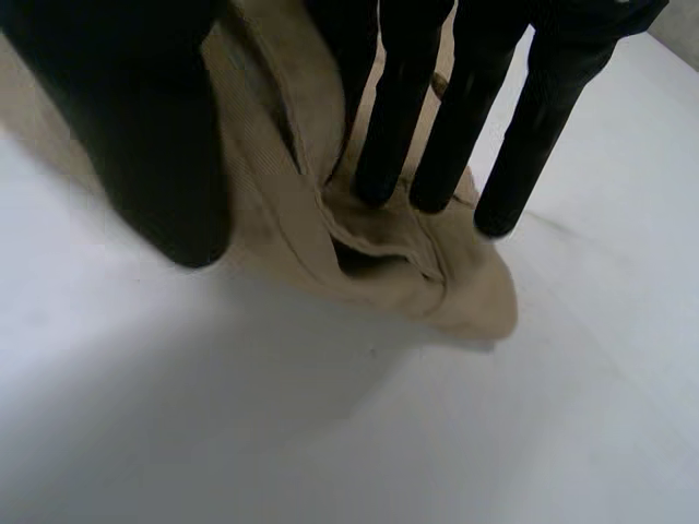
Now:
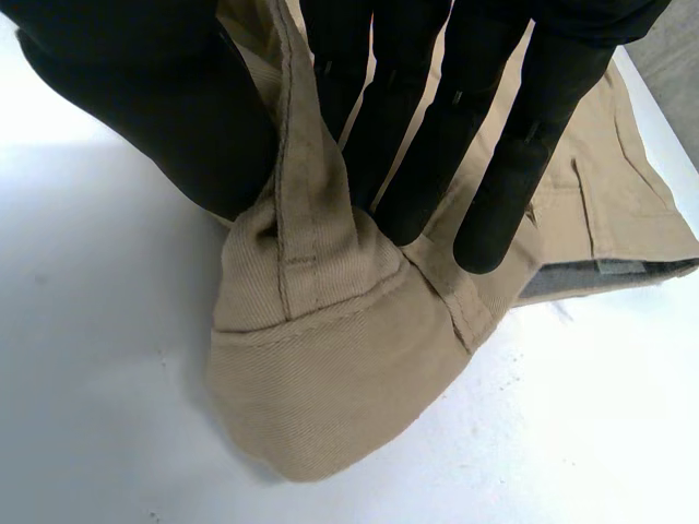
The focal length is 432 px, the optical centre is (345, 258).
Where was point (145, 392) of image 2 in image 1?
[153, 404]
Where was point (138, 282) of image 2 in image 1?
[124, 310]
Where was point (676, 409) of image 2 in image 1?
out of view
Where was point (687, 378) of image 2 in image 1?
out of view
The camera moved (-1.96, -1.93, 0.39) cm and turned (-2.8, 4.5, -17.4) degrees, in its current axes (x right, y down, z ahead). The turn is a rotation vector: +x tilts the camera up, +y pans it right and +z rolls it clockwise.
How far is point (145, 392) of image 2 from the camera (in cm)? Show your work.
Match in image 1: (153, 404)
Lens distortion: small
Corrected for the turn = (153, 404) rotated by (2.8, -4.5, 17.4) degrees = (80, 316)
Disparity in y = 316 - 392 = -76 px
Pixels from centre = 316 - 258 = 58 px
Depth = (focal length * move down - pixels from centre * move ahead) / disparity = (432 * (-1.93) - 58 * 0.39) / (-76) = (-833.76 - 22.62) / (-76) = -856.38 / (-76) = 11.3 cm
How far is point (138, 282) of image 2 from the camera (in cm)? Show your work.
Match in image 1: (124, 310)
Lens distortion: small
Corrected for the turn = (124, 310) rotated by (2.8, -4.5, 17.4) degrees = (77, 214)
Disparity in y = 214 - 282 = -68 px
Pixels from centre = 214 - 258 = -44 px
Depth = (focal length * move down - pixels from centre * move ahead) / disparity = (432 * (-1.93) - (-44) * 0.39) / (-68) = (-833.76 - (-17.16)) / (-68) = -816.6 / (-68) = 12.0 cm
